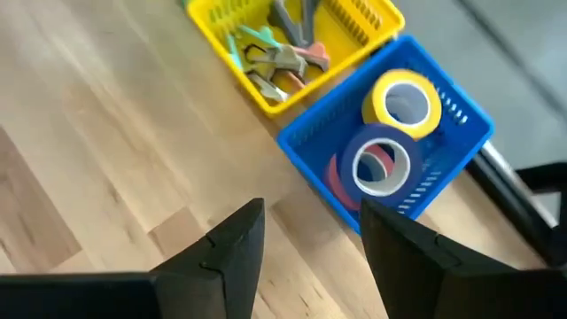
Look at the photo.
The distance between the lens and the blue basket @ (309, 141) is 26.9 centimeters.
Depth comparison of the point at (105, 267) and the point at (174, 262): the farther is the point at (105, 267).
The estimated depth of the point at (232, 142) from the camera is 26.0 centimeters.
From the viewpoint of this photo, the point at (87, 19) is 26.7 centimeters away.
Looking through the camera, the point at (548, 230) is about 25.7 centimeters away.
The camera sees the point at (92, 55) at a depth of 26.0 centimeters.
